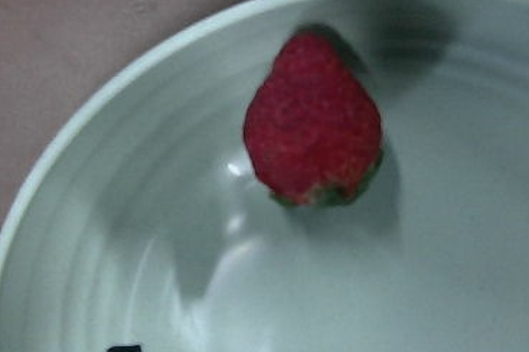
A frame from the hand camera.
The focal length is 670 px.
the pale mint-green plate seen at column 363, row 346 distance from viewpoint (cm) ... 18.0
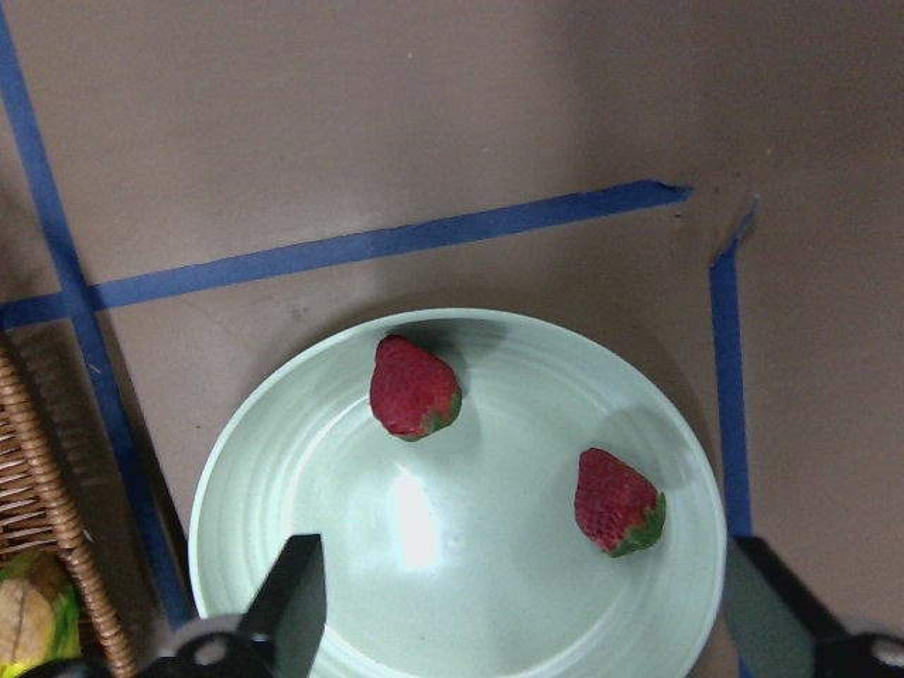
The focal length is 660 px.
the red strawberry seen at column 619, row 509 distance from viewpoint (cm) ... 23.1
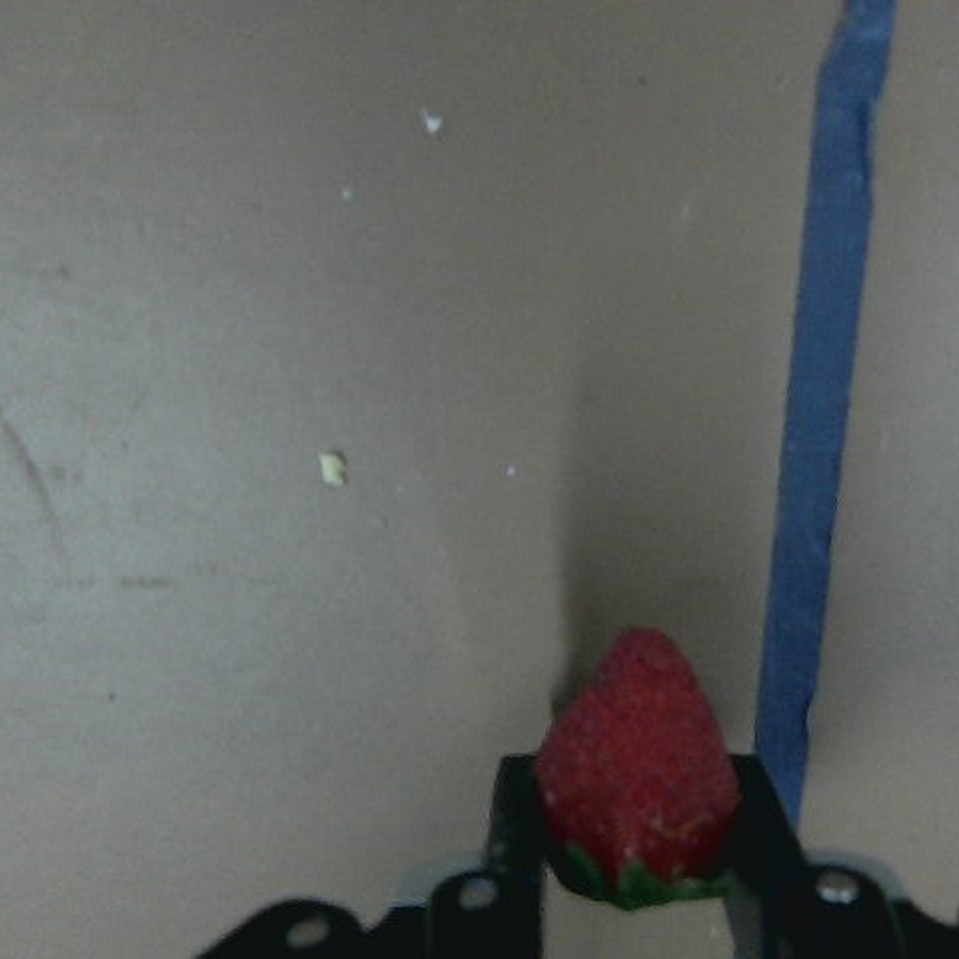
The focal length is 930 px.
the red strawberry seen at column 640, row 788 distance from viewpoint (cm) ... 12.8
